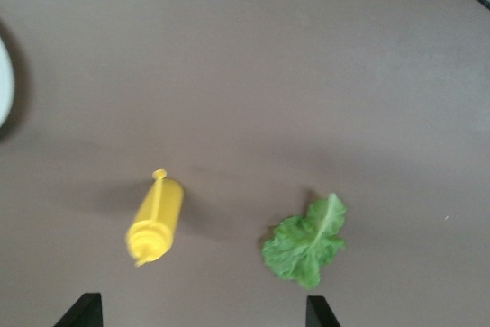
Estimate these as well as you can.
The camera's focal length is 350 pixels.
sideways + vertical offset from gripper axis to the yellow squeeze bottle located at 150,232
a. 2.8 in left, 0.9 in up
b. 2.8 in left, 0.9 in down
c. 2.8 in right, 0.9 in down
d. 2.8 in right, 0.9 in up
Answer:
b
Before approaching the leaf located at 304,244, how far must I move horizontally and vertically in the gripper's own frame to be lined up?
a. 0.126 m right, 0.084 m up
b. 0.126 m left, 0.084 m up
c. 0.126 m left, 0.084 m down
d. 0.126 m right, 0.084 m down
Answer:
d
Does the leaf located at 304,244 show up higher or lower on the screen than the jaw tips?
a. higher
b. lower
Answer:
a
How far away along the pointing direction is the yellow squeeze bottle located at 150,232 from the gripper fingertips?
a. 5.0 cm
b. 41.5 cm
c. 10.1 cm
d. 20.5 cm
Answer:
d
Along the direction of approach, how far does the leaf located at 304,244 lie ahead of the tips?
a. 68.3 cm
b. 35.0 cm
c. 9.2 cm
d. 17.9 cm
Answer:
b
